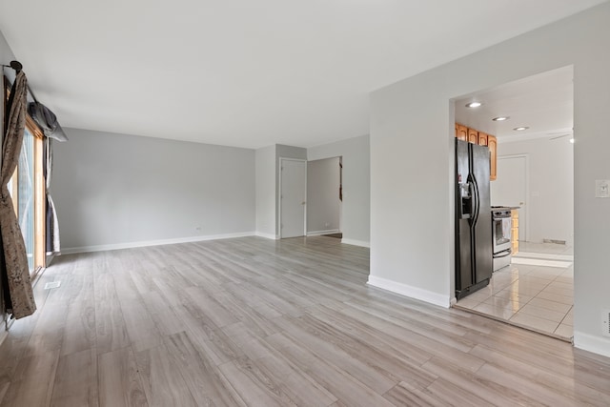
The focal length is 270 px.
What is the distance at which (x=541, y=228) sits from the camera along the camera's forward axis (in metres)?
5.88

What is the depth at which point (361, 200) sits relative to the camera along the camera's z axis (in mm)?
6250

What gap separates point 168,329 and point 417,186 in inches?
109

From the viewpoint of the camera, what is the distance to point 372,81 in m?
3.13

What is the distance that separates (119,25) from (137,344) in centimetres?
249

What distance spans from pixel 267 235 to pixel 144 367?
5.53m

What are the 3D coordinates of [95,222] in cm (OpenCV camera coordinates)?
(-431, 39, 550)

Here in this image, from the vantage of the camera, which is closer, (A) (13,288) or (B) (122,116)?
(A) (13,288)

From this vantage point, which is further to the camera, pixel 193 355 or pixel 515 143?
pixel 515 143

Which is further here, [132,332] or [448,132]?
[448,132]

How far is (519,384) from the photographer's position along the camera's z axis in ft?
5.17

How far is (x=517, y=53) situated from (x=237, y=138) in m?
5.28

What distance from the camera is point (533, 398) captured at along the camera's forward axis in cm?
146

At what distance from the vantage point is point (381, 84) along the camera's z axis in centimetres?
319

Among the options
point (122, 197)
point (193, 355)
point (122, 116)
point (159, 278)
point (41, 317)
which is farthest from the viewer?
point (122, 197)

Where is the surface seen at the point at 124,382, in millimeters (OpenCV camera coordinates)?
(-1083, 1074, 1602)

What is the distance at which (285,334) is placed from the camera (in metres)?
2.18

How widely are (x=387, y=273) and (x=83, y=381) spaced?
2.84 m

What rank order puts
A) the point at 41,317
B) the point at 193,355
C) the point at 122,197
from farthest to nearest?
the point at 122,197 > the point at 41,317 > the point at 193,355

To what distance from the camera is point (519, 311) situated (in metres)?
2.57

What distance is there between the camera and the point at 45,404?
143cm

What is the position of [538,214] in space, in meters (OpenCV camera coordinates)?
(5.18, 0.25, 5.93)

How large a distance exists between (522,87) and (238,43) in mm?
2760
